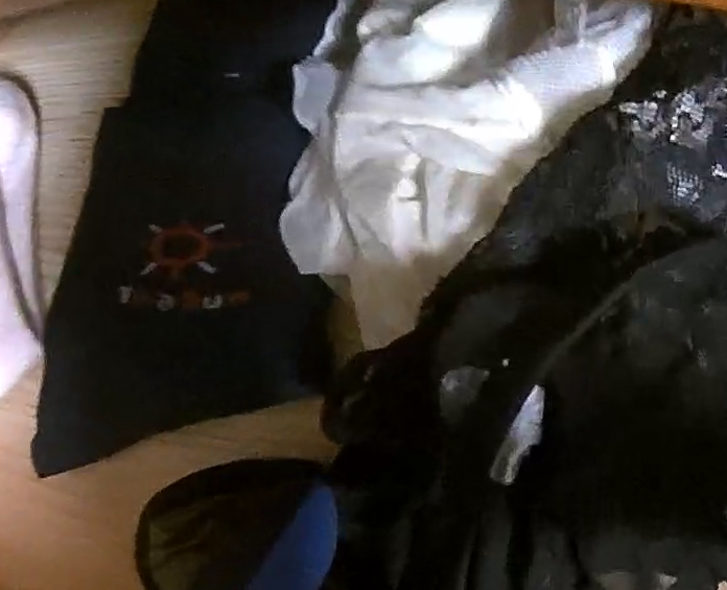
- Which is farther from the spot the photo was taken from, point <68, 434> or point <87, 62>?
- point <87, 62>
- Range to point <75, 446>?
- 17.2 centimeters
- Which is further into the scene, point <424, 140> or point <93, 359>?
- point <93, 359>
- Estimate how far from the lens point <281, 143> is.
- 16.8 centimeters
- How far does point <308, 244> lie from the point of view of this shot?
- 15.5 centimeters
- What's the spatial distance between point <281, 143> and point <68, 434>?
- 10.3 centimeters
